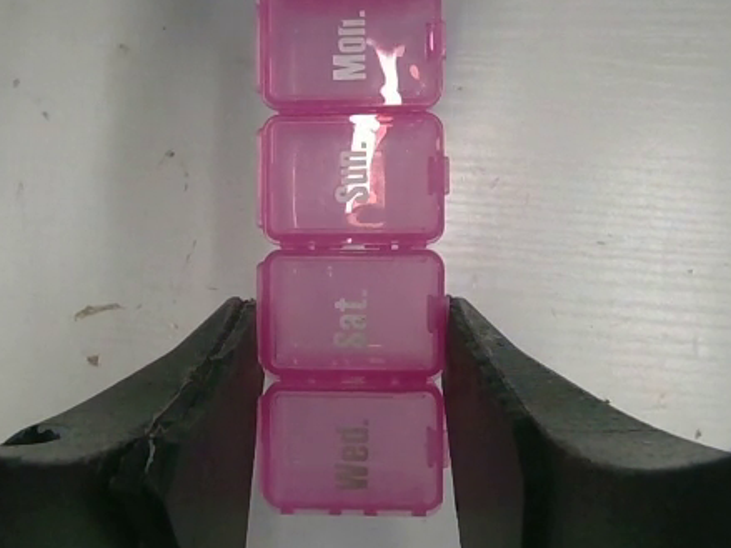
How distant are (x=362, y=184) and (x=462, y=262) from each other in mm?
80

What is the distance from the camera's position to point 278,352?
0.138 m

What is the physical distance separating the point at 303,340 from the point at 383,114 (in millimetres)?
50

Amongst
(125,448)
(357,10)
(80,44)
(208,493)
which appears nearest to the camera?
(125,448)

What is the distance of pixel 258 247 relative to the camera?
21.2cm

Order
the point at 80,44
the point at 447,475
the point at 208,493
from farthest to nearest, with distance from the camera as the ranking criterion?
the point at 80,44 → the point at 447,475 → the point at 208,493

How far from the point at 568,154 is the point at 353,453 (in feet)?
0.401

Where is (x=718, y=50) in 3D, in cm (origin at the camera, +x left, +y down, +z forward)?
(-11.3, -7.2, 20.6)

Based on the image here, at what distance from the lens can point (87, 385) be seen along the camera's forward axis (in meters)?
0.213

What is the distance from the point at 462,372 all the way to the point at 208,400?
49 mm

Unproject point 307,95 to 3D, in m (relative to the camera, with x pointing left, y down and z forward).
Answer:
(0.012, -0.037, 0.134)

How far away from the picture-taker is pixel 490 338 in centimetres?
11.7

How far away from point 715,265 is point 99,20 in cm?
21.9

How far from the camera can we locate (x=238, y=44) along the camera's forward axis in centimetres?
21.7

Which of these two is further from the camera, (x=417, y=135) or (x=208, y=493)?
(x=417, y=135)

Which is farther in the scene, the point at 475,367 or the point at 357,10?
the point at 357,10

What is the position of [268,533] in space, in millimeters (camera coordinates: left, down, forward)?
(30, 80, 206)

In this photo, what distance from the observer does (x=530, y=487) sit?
0.241 feet

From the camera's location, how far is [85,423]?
7.9 cm

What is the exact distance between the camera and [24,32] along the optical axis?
22.3 cm

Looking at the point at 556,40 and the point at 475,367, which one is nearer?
the point at 475,367

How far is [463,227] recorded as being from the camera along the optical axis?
20.8 centimetres
